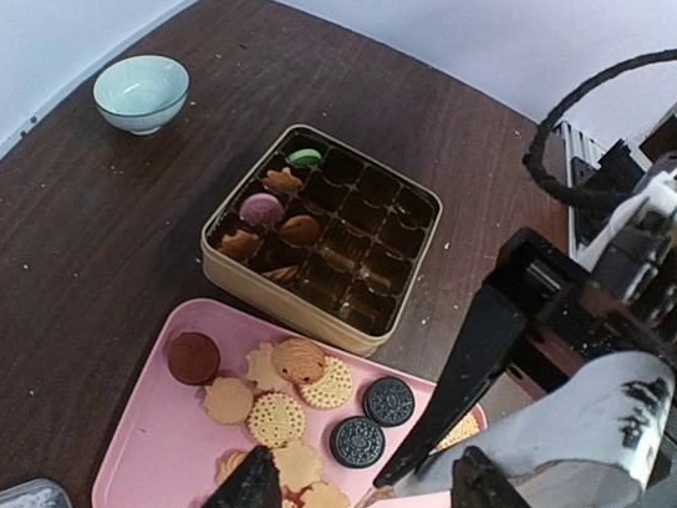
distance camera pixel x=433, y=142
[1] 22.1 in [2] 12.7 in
1
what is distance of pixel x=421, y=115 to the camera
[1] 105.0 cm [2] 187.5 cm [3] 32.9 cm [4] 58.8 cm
4
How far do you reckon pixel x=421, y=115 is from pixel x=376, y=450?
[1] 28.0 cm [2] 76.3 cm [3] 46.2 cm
3
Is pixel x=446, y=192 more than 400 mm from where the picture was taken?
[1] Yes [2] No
1
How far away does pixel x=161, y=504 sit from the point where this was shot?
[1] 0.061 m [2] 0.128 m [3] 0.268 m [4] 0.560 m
3
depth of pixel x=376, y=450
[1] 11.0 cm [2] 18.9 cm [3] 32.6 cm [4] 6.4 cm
3
